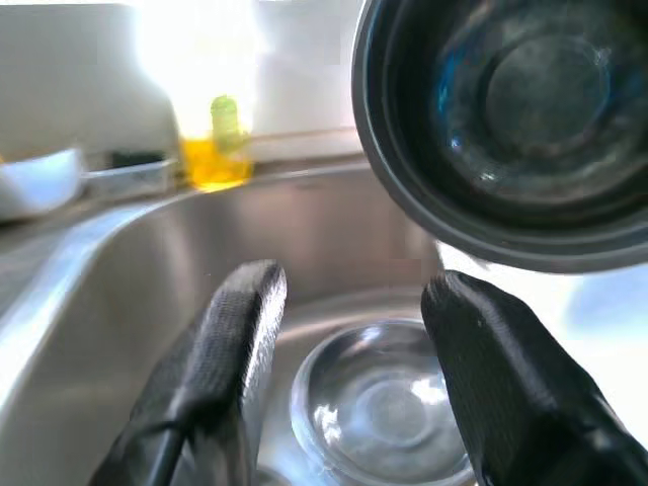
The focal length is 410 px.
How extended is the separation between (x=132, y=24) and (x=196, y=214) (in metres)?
0.212

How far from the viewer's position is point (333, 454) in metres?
0.310

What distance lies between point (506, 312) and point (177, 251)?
1.253 feet

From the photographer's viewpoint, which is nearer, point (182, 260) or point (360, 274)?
point (182, 260)

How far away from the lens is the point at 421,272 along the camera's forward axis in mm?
543

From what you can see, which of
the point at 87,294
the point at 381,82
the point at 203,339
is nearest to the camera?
the point at 203,339

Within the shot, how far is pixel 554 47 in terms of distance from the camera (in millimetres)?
166

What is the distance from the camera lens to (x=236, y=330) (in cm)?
6.5

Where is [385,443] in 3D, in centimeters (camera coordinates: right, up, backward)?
(4.6, -16.4, -32.7)

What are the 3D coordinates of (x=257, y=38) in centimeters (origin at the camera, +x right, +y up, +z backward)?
(-8.0, 22.9, -47.0)

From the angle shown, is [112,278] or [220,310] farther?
[112,278]

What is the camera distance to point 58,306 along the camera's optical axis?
0.805ft

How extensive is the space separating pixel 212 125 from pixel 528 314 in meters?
0.407

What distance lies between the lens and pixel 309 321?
0.506 m

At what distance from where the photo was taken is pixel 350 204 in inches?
19.86

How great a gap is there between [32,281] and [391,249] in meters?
0.380

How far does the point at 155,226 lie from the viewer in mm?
392
